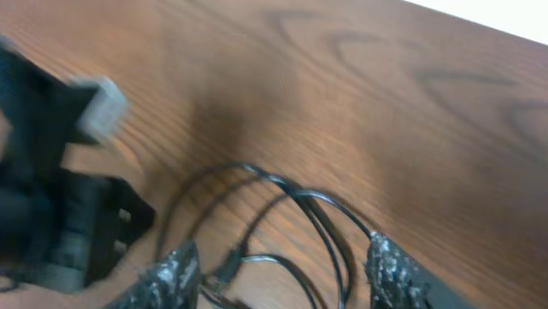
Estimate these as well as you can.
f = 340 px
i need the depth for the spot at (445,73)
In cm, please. approximately 36.1 cm
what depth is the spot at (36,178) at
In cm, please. approximately 18.7 cm
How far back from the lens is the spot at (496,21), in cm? approximately 37.1 cm
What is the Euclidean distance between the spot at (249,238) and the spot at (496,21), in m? approximately 0.362 m
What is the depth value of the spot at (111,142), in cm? approximately 38.1 cm
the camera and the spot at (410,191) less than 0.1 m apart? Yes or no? no
